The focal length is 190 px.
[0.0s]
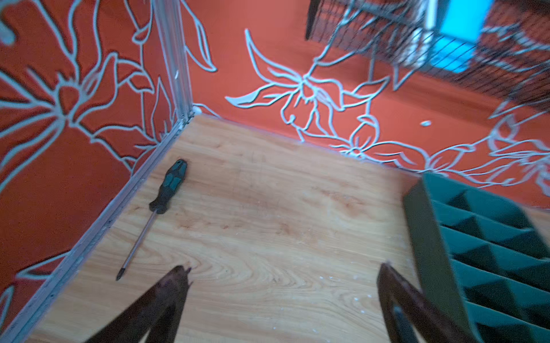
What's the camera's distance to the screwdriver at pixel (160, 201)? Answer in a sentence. It's roughly 0.337 m from the lens.
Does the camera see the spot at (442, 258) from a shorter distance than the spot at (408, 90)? Yep.
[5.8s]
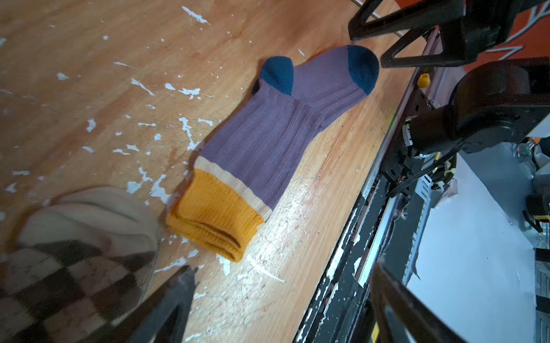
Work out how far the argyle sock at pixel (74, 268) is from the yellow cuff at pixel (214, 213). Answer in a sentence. It's about 0.100 m.
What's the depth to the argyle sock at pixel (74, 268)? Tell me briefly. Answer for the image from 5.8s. Estimated at 0.139 m.
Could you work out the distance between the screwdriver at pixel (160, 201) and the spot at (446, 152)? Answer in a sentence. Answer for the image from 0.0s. I'd say 0.698 m.
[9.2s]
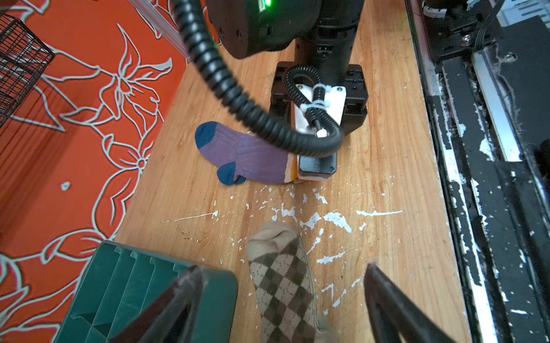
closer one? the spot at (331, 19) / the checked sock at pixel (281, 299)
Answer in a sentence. I'd say the spot at (331, 19).
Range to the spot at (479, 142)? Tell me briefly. Approximately 0.212 m.
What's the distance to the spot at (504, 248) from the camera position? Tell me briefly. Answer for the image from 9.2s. Depth: 0.173 m.
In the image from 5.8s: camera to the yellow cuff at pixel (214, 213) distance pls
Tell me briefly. 0.178 m from the camera.
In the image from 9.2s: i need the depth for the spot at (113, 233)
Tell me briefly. Looks like 0.541 m.
